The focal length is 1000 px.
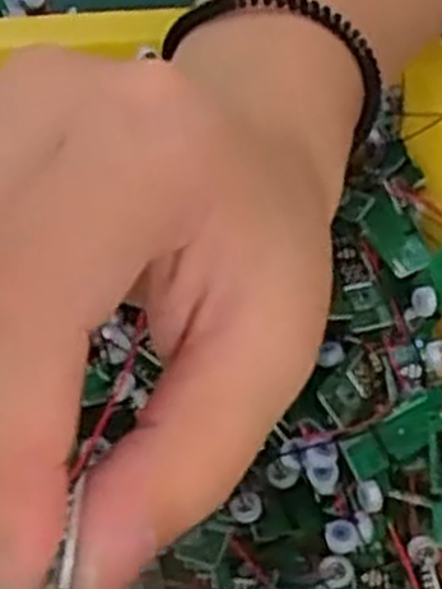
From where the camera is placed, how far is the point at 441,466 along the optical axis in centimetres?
26.7

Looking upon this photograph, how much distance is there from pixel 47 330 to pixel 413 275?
18.6 cm

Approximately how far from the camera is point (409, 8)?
29.4 cm

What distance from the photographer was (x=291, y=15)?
0.771 ft

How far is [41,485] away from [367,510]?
5.90 inches

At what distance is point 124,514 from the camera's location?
14.0 centimetres

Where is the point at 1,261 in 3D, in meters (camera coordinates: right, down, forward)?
(-0.028, -0.004, 0.125)

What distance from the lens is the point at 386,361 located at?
0.285 metres

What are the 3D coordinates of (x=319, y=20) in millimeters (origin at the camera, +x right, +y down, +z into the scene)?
(23, -64, 236)

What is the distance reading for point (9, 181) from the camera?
0.134 m

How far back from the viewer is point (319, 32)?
0.234 m

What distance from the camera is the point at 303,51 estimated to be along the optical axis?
22.9cm

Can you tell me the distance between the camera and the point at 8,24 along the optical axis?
12.26 inches

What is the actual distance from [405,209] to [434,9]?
2.33 inches

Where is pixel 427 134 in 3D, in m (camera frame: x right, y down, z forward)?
(0.063, -0.050, 0.314)

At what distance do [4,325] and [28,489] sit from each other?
0.022 meters
